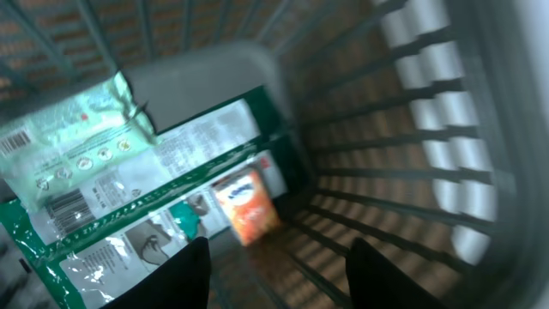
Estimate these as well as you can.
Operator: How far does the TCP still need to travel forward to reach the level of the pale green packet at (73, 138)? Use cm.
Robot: 17.0 cm.
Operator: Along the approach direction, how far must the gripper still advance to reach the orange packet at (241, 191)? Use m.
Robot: 0.188 m.
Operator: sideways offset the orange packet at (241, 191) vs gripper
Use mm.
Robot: Left by 39 mm.
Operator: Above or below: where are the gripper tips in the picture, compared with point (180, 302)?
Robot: Above.
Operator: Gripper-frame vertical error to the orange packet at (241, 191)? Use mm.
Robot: Down by 100 mm.
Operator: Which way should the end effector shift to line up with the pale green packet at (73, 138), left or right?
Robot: Left.
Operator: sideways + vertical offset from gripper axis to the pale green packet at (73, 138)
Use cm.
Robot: Left by 19.3 cm, down by 2.9 cm.
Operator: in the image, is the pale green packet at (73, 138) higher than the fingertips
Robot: Yes.
